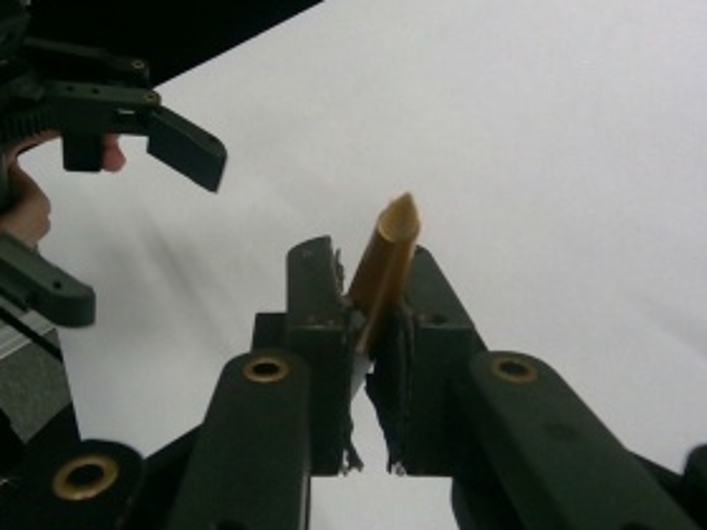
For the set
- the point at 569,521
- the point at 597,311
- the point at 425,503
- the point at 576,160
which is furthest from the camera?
the point at 576,160

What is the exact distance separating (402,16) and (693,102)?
0.784 ft

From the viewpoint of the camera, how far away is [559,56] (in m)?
0.389

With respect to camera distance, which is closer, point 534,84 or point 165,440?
point 165,440

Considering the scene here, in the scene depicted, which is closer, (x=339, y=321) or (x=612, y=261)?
(x=339, y=321)

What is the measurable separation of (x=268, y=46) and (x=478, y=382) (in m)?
0.478

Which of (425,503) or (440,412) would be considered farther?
(425,503)

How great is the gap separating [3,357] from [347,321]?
1.461 m

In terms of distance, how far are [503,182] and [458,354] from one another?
0.856ft

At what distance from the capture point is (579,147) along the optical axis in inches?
12.99

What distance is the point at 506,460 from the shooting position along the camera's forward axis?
6.2 centimetres

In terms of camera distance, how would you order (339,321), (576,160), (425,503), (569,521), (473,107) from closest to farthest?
(569,521) → (339,321) → (425,503) → (576,160) → (473,107)

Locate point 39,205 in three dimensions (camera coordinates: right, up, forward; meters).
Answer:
(-0.150, 0.028, 0.248)

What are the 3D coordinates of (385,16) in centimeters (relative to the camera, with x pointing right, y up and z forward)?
(2.6, 21.7, 47.9)

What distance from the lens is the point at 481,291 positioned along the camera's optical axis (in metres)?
0.280

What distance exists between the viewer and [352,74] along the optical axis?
1.424 feet

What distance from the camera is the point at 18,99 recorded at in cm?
20.7

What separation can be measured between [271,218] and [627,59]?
253mm

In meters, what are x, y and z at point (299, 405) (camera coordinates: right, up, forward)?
(-0.007, -0.017, 0.066)

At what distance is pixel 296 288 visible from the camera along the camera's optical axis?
0.090 metres

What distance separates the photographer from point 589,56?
38.3 centimetres

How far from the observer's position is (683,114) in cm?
32.8

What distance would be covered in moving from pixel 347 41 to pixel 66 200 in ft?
0.870
